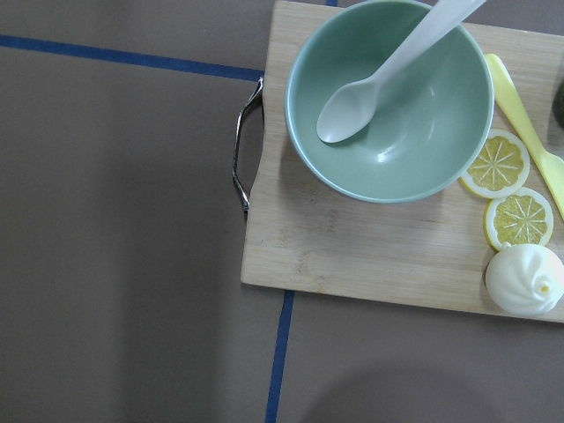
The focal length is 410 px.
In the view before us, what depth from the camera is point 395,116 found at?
1.070 ft

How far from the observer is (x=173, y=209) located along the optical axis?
0.353m

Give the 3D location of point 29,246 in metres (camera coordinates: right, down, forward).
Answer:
(-0.221, 0.032, 0.355)

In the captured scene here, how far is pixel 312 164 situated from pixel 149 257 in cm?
17.4

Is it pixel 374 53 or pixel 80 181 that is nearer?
pixel 374 53

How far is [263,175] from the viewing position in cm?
34.4

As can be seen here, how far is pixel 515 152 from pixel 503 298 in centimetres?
12.3

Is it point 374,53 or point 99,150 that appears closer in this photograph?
point 374,53

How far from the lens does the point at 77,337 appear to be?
1.169 feet

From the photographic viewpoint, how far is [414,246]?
34.8 cm

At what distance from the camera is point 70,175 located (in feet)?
1.158

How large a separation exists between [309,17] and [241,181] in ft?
0.488

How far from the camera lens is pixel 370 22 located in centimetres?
28.6

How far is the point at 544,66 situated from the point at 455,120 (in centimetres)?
12.3

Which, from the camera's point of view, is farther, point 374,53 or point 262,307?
point 262,307

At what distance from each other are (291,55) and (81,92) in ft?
0.601

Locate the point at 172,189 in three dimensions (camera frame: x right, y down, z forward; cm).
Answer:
(-9.6, -1.8, 35.3)

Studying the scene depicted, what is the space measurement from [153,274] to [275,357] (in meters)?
0.128

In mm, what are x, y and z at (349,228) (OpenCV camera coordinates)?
(56, 16, 347)

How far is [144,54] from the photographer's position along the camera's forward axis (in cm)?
35.0

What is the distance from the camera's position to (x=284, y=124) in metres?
0.341
